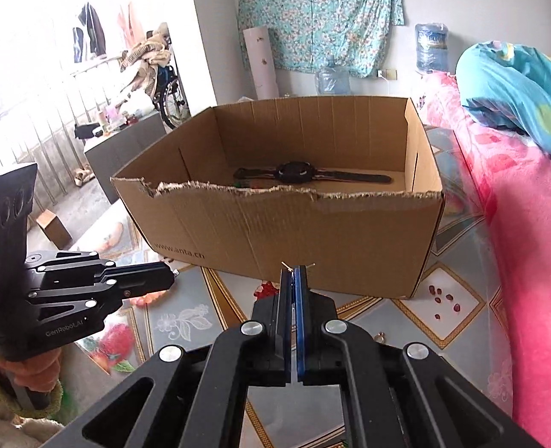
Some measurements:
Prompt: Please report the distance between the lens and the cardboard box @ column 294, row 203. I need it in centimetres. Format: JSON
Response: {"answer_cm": 17.0}

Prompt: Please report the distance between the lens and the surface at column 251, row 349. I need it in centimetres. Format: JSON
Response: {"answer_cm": 7.6}

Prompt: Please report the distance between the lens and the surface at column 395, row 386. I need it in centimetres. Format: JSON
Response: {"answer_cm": 6.3}

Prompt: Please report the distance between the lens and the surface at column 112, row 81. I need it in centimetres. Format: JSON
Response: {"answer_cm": 211.7}

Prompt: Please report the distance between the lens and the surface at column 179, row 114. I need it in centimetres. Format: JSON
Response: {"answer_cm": 218.0}

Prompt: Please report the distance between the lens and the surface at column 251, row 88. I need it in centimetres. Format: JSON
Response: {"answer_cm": 212.7}

